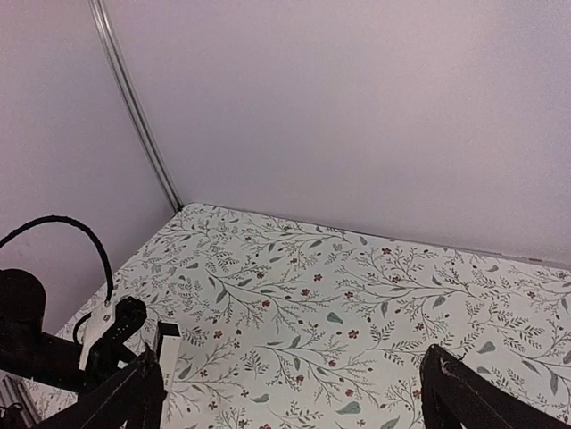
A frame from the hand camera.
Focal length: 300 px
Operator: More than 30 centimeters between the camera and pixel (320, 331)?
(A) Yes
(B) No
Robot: (A) Yes
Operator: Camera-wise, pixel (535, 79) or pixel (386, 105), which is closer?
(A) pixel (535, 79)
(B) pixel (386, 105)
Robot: (A) pixel (535, 79)
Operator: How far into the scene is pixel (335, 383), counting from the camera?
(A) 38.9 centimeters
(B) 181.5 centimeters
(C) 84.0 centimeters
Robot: (A) 38.9 centimeters
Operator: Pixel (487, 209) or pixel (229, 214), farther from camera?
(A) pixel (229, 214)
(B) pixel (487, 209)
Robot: (A) pixel (229, 214)
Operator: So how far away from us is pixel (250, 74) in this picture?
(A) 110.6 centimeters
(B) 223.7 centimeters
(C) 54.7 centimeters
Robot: (C) 54.7 centimeters
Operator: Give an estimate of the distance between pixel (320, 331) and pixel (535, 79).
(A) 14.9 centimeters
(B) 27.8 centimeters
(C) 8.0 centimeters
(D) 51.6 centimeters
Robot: (D) 51.6 centimeters
